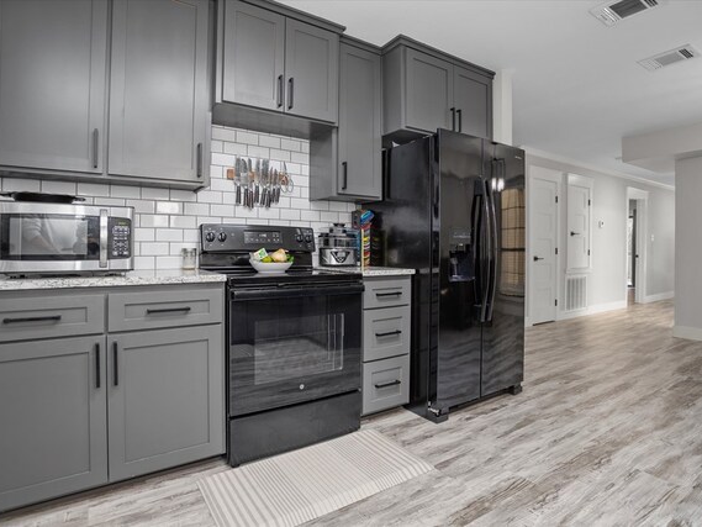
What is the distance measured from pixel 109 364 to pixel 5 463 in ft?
1.66

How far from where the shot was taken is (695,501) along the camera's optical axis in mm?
1864

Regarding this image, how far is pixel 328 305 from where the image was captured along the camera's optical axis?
2341 mm

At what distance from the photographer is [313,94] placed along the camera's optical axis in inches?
103

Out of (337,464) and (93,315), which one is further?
(337,464)

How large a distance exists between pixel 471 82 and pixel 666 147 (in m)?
3.54

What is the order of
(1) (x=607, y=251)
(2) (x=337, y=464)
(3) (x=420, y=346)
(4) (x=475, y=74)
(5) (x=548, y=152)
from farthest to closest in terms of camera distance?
(1) (x=607, y=251)
(5) (x=548, y=152)
(4) (x=475, y=74)
(3) (x=420, y=346)
(2) (x=337, y=464)

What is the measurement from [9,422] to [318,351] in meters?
1.41

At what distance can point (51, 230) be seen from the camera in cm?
174

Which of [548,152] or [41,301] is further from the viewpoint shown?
[548,152]

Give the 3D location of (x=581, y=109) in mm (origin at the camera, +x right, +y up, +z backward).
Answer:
(2518, 1686, -4488)

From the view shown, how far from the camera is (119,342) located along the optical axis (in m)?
1.78

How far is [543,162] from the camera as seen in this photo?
20.6 feet

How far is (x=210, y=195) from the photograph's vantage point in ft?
8.52

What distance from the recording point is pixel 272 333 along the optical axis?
2145mm

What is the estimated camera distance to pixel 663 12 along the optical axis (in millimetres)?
2692

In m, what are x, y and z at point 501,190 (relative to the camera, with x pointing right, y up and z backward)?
(1.09, 0.53, -2.96)

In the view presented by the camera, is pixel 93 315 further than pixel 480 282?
No

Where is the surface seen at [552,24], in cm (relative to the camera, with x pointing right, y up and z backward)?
(137, 164, -280)

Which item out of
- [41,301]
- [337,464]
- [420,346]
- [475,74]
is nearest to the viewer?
[41,301]

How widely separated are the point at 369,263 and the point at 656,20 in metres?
2.54

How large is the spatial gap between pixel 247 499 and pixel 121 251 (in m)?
1.29

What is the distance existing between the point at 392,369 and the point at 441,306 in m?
0.53
